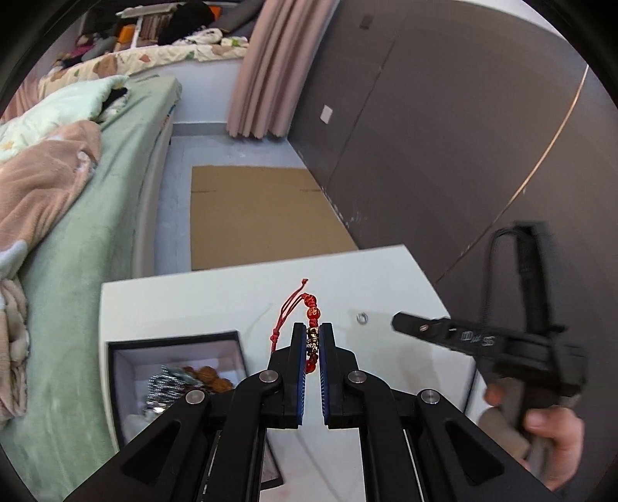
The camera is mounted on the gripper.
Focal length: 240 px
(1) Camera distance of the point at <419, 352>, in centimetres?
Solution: 26.7 centimetres
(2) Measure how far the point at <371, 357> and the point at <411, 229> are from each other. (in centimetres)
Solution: 64.9 centimetres
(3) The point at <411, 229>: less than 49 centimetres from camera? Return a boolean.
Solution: false
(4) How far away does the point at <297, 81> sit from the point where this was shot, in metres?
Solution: 1.144 metres
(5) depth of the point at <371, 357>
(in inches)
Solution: 9.7 inches
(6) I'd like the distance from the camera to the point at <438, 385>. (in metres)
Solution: 0.243 metres
